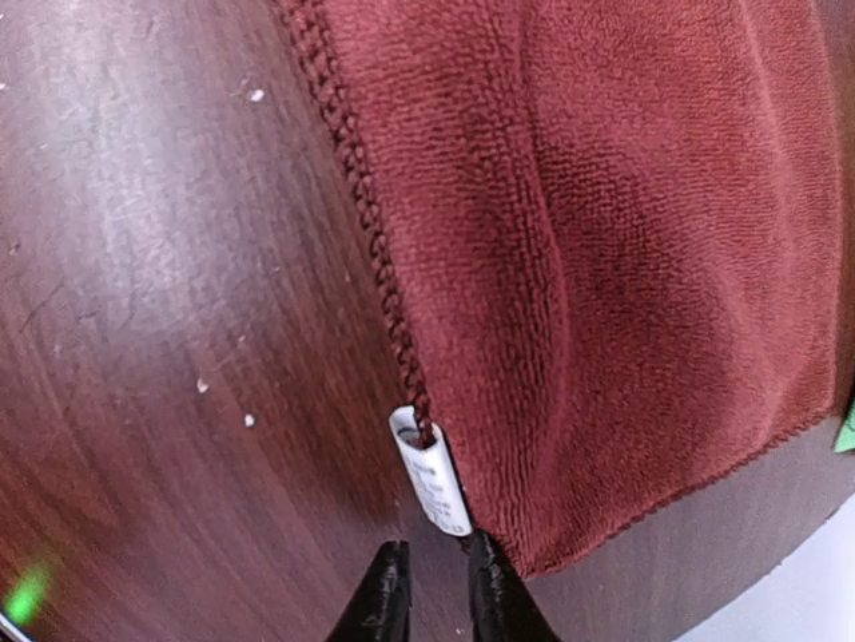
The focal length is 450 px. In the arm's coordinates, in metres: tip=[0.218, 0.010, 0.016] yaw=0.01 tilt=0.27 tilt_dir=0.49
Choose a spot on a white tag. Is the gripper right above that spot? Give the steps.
White tag: pixel (432, 475)
Where the gripper would land: (429, 526)
Error right in the picture ≈ 0.000 m
Error up in the picture ≈ 0.019 m
Picture right, in the arm's axes = (cos(yaw), sin(yaw)) = (cos(0.01), sin(0.01)) = (1.000, 0.010)
Picture up, in the arm's axes = (-sin(yaw), cos(yaw)) = (-0.010, 1.000)
Move = error right × picture right + error up × picture up = 0.000 × (1.000, 0.010) + 0.019 × (-0.010, 1.000) = (0.000, 0.019) m
New position = tip + move = (0.218, 0.010) + (0.000, 0.019) = (0.218, 0.029) m
Distance to move = √(0.000² + 0.019²) = 0.019 m
Lined up (within 0.02 m)? 0.019 < 0.02, so yes
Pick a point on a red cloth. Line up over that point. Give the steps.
Red cloth: pixel (601, 181)
Where the gripper would land: (429, 526)
Error right in the picture ≈ 0.036 m
Error up in the picture ≈ 0.080 m
Picture right, in the arm's axes = (cos(yaw), sin(yaw)) = (cos(0.01), sin(0.01)) = (1.000, 0.010)
Picture up, in the arm's axes = (-sin(yaw), cos(yaw)) = (-0.010, 1.000)
Move = error right × picture right + error up × picture up = 0.036 × (1.000, 0.010) + 0.080 × (-0.010, 1.000) = (0.035, 0.080) m
New position = tip + move = (0.218, 0.010) + (0.035, 0.080) = (0.253, 0.090) m
Distance to move = √(0.035² + 0.080²) = 0.087 m
Lined up already (within 0.02 m)? 0.087 ≥ 0.02, so no
